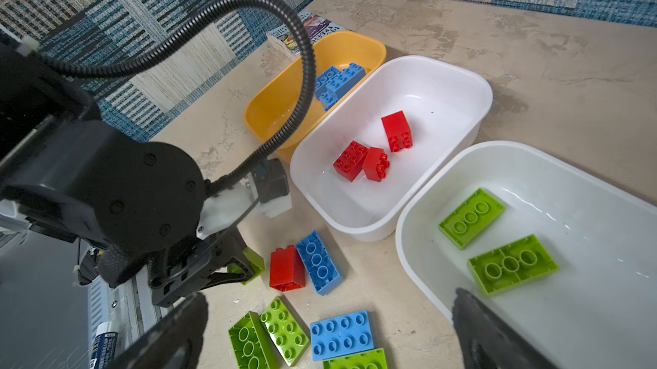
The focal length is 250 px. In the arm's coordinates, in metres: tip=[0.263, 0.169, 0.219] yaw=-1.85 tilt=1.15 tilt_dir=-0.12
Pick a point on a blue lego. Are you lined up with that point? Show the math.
Blue lego: pixel (342, 336)
Spot straight below the gripper: (395, 349)
Gap right in the picture: about -0.048 m
Gap up in the picture: about 0.011 m
Picture right, in the arm's axes = (cos(yaw), sin(yaw)) = (cos(-1.85), sin(-1.85)) = (-0.276, -0.961)
Picture up, in the arm's axes = (-sin(yaw), cos(yaw)) = (0.961, -0.276)
Move = gap right * picture right + gap up * picture up = -0.048 * (-0.276, -0.961) + 0.011 * (0.961, -0.276) = (0.024, 0.043) m
New position = tip + move = (0.263, 0.169) + (0.024, 0.043) = (0.287, 0.212) m
Distance to move = sqrt(0.024^2 + 0.043^2) = 0.049 m
Lined up (within 0.02 m)? 0.049 >= 0.02, so no
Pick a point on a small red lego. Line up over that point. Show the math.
Small red lego: pixel (397, 130)
Spot straight below the gripper: (395, 349)
Gap right in the picture: about 0.045 m
Gap up in the picture: about 0.227 m
Picture right, in the arm's axes = (cos(yaw), sin(yaw)) = (cos(-1.85), sin(-1.85)) = (-0.276, -0.961)
Picture up, in the arm's axes = (-sin(yaw), cos(yaw)) = (0.961, -0.276)
Move = gap right * picture right + gap up * picture up = 0.045 * (-0.276, -0.961) + 0.227 * (0.961, -0.276) = (0.206, -0.106) m
New position = tip + move = (0.263, 0.169) + (0.206, -0.106) = (0.469, 0.063) m
Distance to move = sqrt(0.206^2 + (-0.106)^2) = 0.232 m
Lined up to begin with (within 0.02 m)? 0.232 >= 0.02, so no
